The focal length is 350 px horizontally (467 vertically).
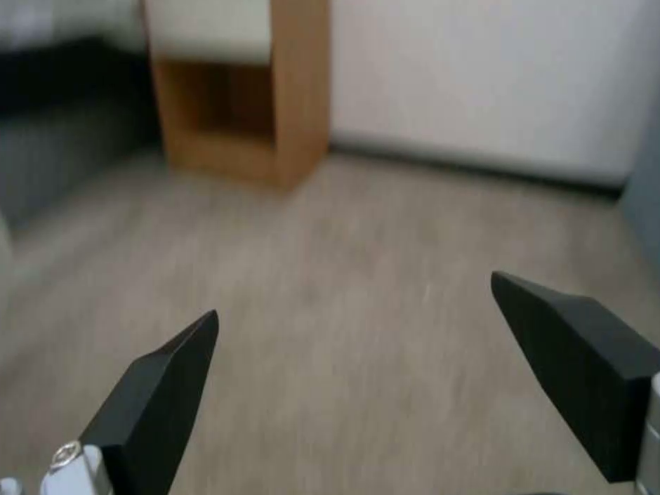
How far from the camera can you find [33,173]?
0.775 metres

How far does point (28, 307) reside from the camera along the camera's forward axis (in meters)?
0.585

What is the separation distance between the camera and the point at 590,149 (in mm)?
848

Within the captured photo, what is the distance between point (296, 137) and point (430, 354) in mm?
565

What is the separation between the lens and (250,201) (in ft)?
2.877

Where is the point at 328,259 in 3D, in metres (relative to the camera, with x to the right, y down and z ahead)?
(-0.004, 0.018, 0.694)

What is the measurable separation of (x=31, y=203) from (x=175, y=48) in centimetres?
42.7

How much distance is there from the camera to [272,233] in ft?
2.511

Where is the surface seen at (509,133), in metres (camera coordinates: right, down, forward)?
(0.477, -0.227, 0.908)

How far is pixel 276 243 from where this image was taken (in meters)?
0.737

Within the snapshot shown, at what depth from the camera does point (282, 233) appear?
0.765 m

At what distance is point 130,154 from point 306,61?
0.598 meters

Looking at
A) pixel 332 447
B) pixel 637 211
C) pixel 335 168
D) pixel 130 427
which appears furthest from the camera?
pixel 335 168

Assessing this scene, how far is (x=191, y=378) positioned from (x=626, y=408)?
11.0cm

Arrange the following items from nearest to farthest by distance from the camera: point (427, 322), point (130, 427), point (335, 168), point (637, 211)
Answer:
1. point (130, 427)
2. point (427, 322)
3. point (637, 211)
4. point (335, 168)

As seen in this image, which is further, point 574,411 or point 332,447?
point 332,447

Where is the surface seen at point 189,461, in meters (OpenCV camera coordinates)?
(-0.164, 0.187, 0.399)

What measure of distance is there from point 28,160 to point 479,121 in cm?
109.6

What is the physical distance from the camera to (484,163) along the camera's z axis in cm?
95.9

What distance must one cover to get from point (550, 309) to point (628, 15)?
961mm

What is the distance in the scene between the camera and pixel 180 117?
3.266 ft

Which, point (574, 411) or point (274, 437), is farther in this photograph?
point (274, 437)
